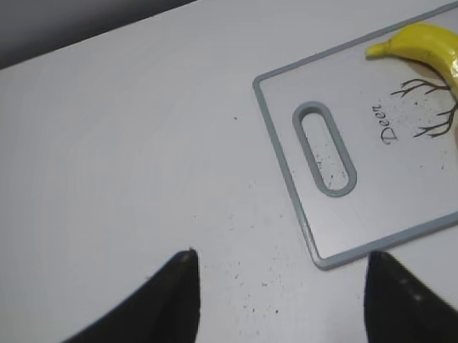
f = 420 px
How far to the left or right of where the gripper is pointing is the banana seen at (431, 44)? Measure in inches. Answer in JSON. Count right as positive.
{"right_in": 5.8}
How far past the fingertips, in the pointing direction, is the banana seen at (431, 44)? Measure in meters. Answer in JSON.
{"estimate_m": 0.324}
